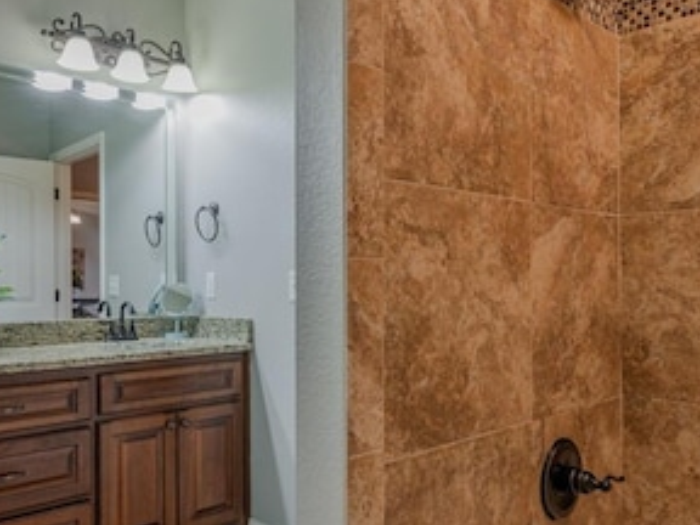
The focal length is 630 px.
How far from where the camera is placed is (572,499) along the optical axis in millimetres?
1496

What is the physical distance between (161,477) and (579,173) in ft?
6.41

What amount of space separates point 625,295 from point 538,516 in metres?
0.64

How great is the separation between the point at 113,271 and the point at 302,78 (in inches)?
87.2

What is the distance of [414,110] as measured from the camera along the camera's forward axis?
113 cm

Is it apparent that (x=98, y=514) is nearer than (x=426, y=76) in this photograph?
No

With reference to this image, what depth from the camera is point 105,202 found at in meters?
2.99

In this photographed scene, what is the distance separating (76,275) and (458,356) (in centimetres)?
224

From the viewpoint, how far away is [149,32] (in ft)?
10.3

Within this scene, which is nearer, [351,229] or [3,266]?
[351,229]

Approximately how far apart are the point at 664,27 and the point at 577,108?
13.6 inches

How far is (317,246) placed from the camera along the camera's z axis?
1.06 meters

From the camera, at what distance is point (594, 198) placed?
163 centimetres

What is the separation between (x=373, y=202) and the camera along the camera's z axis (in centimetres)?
106

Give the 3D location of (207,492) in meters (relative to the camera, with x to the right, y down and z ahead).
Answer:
(-0.62, 0.99, 2.66)

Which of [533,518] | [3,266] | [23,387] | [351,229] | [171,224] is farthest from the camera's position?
[171,224]

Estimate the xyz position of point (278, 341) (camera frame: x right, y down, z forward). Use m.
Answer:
(-0.32, 0.35, 2.72)

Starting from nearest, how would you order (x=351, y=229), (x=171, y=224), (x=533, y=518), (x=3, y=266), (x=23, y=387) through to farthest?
(x=351, y=229)
(x=533, y=518)
(x=23, y=387)
(x=3, y=266)
(x=171, y=224)

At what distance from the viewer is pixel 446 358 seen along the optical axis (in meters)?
1.19

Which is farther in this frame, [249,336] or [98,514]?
[249,336]

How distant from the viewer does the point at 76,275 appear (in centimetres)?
288

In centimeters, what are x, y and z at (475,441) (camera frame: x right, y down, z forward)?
(24, 35, 125)

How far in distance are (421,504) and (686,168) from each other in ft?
3.53
